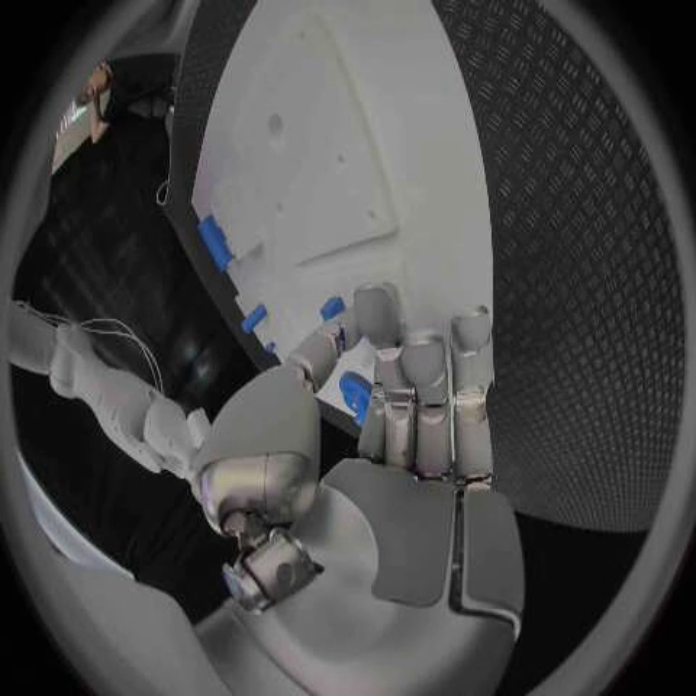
Question: Tell me how far it is between the short blue peg near (353, 393) and the surface at (522, 437). I need it in centimeters.
Answer: 18.3

Question: For this image, determine the depth of the short blue peg near (353, 393). I need it in centimeters.
Answer: 23.0

Question: Give the depth of the surface at (345, 195) relative to the camera. I need it in centimeters.
Answer: 10.1

Question: Say the depth of the surface at (297, 228). I need it in centimeters.
Answer: 13.7

Question: Depth reading at the surface at (425, 254) (centimeters)?
Answer: 10.3

